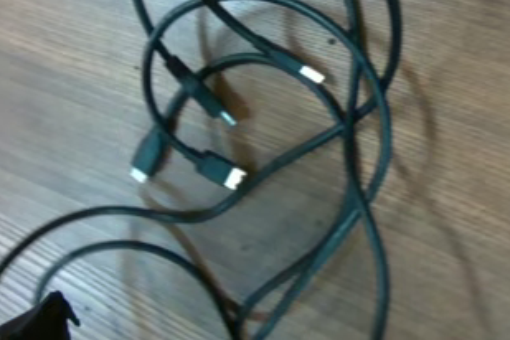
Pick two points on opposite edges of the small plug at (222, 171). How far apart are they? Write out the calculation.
Actual span ≈ 2.8 cm
Edge pixels: (200, 160), (241, 181)
Apparent span = √((241 − 200)² + (181 − 160)²) = 46 px
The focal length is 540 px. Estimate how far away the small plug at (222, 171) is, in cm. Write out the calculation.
Depth = focal length × actual span / apparent span = 540 × 2.8 / 46 = 32.9 cm
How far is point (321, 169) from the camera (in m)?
0.30
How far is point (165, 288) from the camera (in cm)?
34.8
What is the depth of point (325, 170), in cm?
30.3
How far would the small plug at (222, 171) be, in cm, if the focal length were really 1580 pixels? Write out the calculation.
Depth = focal length × actual span / apparent span = 1580 × 2.8 / 46 = 96.2 cm
